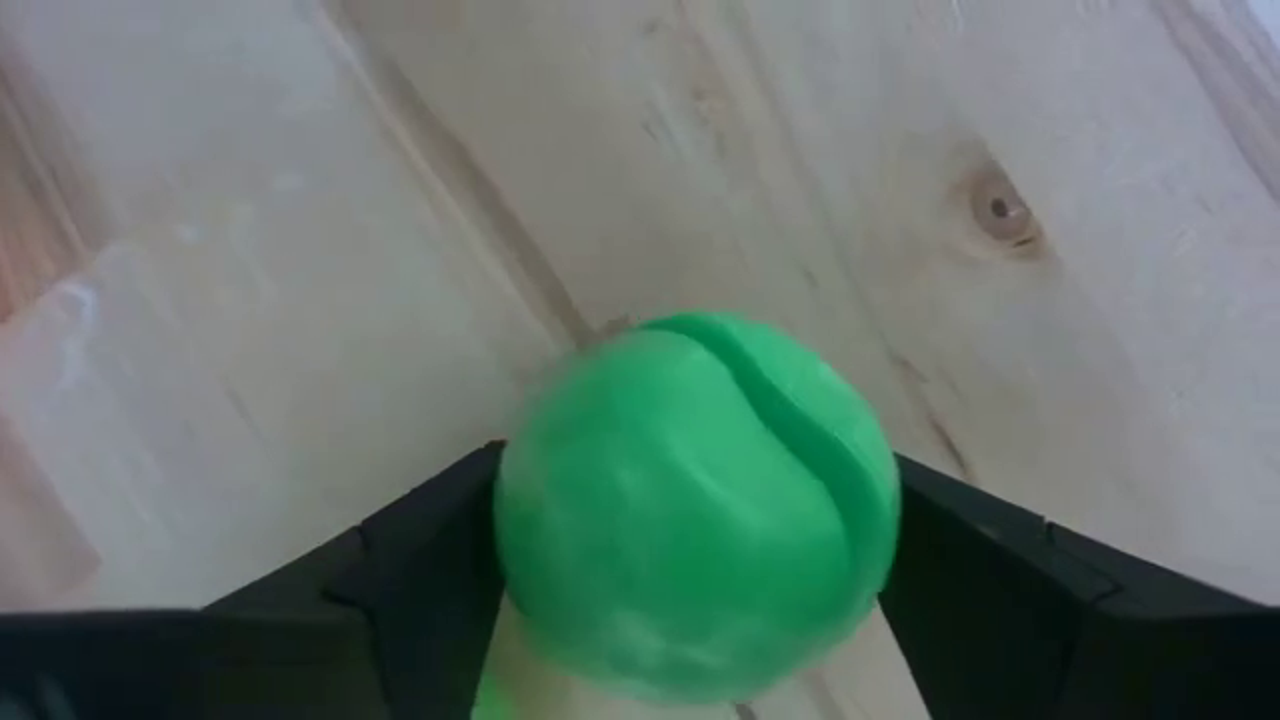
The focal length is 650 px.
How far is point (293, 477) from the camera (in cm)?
12.0
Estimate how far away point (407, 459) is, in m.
0.118
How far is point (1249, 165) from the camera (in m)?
0.104
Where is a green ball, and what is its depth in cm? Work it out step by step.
Location: (701, 501)
Edge pixels: (599, 348), (787, 671)
Apparent span = sqrt((787 - 599)^2 + (671 - 348)^2) = 374 px
Real span ≈ 4.7 cm
Depth = focal length * real span / apparent span = 650 * 4.7 / 374 = 8.2 cm
